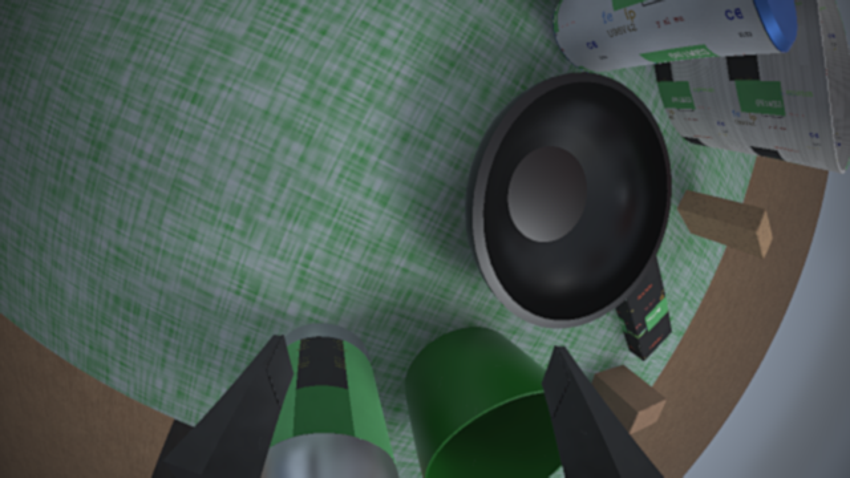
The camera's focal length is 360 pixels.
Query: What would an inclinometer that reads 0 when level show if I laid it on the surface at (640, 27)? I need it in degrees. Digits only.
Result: 90
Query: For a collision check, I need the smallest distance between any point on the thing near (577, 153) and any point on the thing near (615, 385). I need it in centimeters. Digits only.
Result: 10.0
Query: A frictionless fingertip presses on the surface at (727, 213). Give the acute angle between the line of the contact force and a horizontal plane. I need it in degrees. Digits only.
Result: 0
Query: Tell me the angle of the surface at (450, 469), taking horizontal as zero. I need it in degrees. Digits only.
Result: 85
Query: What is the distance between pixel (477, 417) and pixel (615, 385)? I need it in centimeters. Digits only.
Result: 11.9
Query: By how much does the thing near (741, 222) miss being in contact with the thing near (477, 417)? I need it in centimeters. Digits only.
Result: 17.2
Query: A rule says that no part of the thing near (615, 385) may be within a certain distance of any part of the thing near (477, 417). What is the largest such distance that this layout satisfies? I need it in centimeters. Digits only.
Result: 8.0
